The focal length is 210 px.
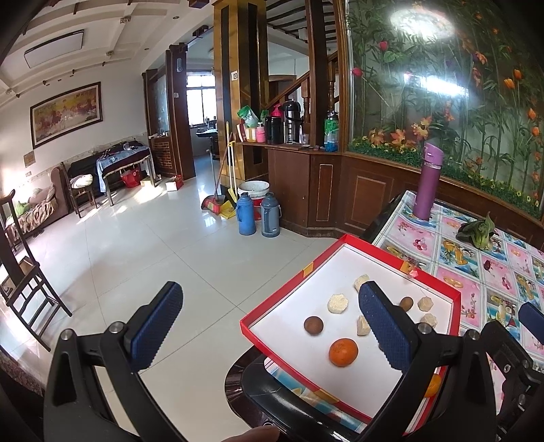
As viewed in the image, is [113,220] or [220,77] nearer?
[220,77]

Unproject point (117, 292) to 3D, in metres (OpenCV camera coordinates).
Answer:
(-1.124, 0.507, 1.188)

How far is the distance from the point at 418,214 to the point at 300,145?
126.3cm

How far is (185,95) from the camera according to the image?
280.8 cm

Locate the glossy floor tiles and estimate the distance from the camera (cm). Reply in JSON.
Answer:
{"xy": [135, 201], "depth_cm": 268.0}

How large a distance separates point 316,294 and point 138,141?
4953 millimetres

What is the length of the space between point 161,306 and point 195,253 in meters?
1.644

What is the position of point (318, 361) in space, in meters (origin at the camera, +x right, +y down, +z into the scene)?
(0.057, 0.159, 0.200)

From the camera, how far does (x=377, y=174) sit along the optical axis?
4.224 feet

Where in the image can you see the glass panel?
[422, 24]

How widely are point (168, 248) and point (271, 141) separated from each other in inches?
49.72

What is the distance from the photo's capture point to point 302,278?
0.989ft

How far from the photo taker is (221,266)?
4.848ft

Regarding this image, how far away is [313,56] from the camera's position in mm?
1171

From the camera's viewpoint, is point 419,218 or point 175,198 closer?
point 419,218

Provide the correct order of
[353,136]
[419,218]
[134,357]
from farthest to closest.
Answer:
[353,136], [419,218], [134,357]

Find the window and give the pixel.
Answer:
[201, 99]

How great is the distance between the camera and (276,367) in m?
0.199

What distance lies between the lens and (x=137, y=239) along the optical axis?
1792 mm

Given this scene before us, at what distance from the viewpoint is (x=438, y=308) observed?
0.789 feet
